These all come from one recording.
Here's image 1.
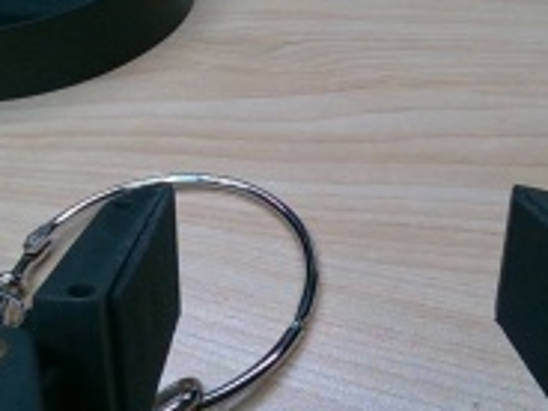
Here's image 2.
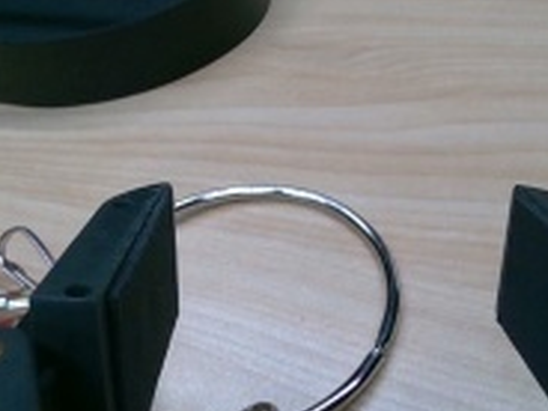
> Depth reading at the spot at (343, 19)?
28.0 cm
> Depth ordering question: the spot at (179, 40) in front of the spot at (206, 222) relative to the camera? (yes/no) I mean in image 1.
No
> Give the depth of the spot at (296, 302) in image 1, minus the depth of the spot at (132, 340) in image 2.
9.2 cm
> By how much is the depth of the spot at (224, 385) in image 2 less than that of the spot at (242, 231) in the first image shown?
3.6 cm
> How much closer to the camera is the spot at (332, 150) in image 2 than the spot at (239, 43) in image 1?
5.7 cm
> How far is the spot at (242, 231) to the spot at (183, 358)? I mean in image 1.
4.6 cm
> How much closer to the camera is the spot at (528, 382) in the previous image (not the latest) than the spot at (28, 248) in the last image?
5.7 cm
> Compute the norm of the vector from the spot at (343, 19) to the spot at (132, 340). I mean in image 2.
22.8 cm
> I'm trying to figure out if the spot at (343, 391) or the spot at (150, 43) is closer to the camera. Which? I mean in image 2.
The spot at (343, 391)
